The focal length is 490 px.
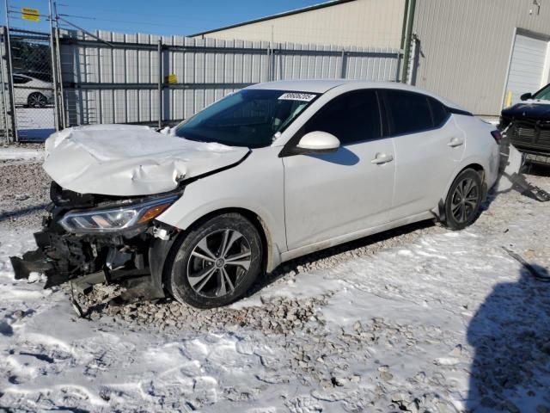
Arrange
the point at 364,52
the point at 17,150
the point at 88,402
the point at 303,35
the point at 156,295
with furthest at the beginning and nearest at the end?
the point at 303,35 → the point at 364,52 → the point at 17,150 → the point at 156,295 → the point at 88,402

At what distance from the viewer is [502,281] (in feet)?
14.0

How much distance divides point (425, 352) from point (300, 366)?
84 centimetres

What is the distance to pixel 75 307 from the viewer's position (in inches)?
135

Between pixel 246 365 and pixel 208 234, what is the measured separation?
924 millimetres

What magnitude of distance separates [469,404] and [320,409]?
829 mm

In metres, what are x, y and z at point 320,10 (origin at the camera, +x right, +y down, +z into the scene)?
(1.89, -8.05, 20.05)

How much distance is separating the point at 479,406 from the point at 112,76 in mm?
10085

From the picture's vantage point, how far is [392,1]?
1627 centimetres

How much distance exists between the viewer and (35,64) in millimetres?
10148

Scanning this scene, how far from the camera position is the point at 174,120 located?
1202 cm

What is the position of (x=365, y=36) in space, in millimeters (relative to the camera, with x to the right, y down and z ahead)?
(3288, -6155, 17656)

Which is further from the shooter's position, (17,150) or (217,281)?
(17,150)

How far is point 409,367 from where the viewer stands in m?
2.99

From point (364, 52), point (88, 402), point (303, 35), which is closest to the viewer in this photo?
point (88, 402)

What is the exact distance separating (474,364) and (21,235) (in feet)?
13.8

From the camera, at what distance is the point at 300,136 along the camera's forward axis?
152 inches

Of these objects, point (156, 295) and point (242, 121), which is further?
point (242, 121)

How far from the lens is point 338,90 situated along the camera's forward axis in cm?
425

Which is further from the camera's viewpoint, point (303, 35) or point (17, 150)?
point (303, 35)

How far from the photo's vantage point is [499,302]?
152 inches

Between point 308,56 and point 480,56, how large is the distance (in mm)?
8469

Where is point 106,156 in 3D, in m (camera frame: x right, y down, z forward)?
(-1.20, -0.36, 3.46)
